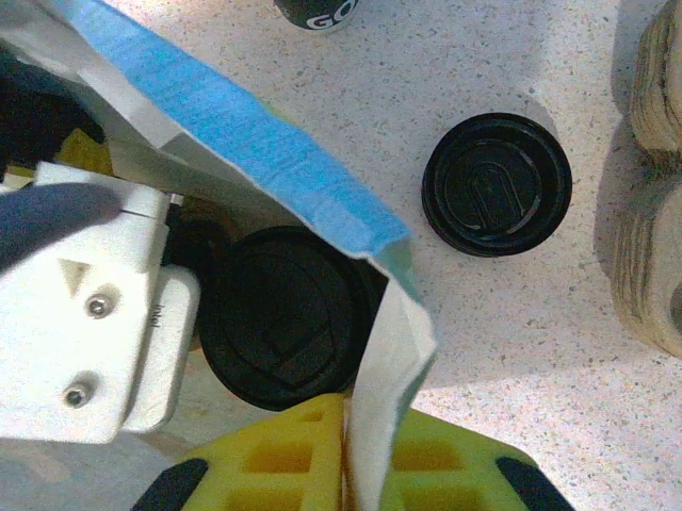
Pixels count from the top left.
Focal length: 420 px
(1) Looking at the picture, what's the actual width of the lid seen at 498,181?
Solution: 0.091 meters
